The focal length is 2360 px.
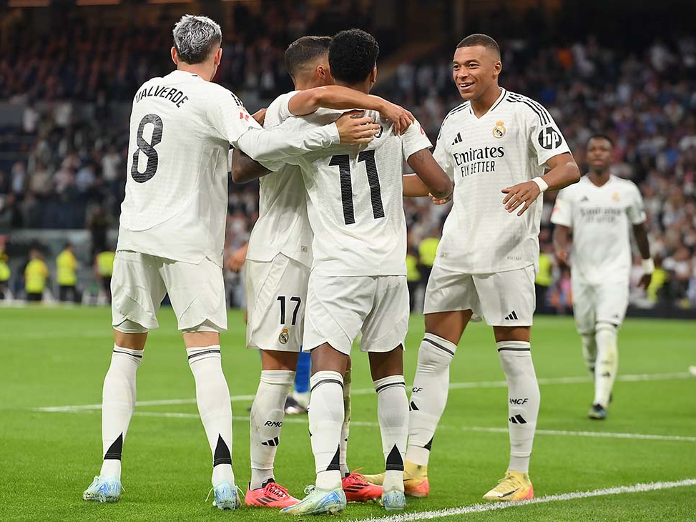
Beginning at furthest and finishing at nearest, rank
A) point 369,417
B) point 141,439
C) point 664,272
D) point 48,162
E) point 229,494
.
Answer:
1. point 48,162
2. point 664,272
3. point 369,417
4. point 141,439
5. point 229,494

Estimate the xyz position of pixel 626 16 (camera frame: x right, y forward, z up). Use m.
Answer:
(9.16, 77.48, 8.04)

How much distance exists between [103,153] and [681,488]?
62893mm

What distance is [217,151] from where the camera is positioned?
41.3 ft

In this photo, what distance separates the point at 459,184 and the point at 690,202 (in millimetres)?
45995

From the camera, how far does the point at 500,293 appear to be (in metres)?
13.7

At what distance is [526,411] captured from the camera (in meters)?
13.5

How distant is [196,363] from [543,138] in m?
2.65

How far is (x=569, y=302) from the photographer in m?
60.0

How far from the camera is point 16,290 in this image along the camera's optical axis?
7015 cm

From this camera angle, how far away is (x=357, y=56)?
38.4 ft

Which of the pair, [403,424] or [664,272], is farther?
[664,272]

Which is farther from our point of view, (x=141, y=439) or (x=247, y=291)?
(x=141, y=439)

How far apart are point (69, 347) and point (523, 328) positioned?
22164 millimetres

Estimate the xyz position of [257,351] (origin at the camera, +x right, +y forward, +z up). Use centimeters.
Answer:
(-132, 3420, -131)

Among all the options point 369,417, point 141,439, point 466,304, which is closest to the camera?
point 466,304

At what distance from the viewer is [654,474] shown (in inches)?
596

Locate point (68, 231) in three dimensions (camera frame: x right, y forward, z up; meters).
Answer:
(-8.39, 70.77, 0.89)

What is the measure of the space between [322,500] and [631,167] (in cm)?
5407

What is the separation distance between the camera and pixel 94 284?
68.9m

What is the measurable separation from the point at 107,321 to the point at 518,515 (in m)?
38.8

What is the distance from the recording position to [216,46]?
12593 millimetres

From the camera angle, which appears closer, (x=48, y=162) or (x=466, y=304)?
(x=466, y=304)
